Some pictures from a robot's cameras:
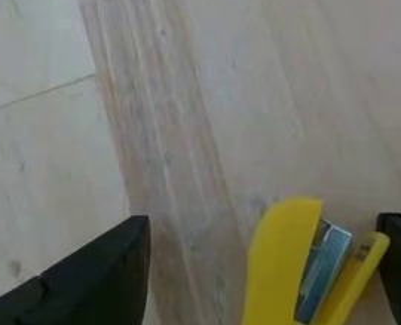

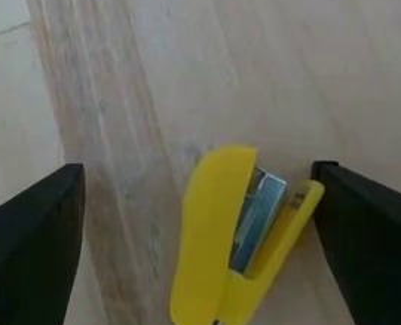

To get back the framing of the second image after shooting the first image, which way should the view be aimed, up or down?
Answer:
Down
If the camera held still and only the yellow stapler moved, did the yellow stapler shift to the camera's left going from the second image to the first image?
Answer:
No
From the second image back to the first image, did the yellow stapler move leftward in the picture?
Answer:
No
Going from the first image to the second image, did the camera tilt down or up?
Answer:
Down
